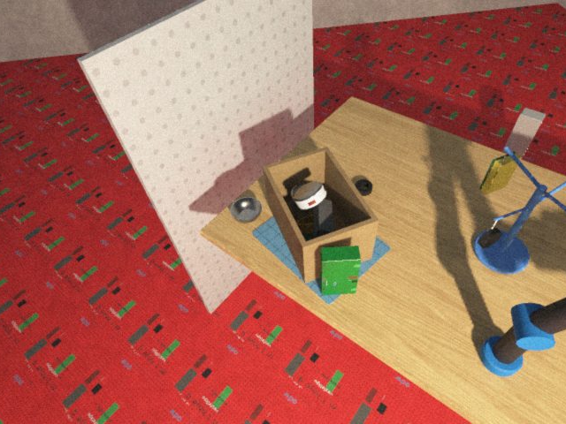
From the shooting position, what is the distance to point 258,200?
1.165 m

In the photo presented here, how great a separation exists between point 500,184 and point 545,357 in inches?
16.90

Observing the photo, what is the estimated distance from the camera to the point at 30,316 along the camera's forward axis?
1.947 meters

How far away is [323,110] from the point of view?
9.436 ft

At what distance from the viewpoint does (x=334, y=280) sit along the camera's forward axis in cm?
92.2

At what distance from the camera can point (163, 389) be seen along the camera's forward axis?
1668 millimetres

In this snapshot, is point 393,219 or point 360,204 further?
point 393,219

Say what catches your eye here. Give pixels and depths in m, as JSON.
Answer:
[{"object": "block", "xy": [323, 218], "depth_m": 0.965}, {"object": "sponge", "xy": [499, 173], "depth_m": 0.937}, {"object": "cap", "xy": [489, 238], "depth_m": 0.864}]

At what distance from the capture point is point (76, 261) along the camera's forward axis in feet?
7.046

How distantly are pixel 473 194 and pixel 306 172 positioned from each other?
53.1cm

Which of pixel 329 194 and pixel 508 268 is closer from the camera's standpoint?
pixel 508 268

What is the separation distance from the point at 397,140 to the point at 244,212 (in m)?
0.616

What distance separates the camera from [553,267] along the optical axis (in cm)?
98.3

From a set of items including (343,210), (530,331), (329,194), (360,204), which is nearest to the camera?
(530,331)

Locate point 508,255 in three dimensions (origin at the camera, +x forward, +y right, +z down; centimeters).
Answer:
(100.0, 60.8, 11.7)

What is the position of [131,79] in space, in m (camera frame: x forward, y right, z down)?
(0.979, -0.386, -0.341)

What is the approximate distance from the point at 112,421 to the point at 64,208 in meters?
1.386

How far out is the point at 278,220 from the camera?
1.102m
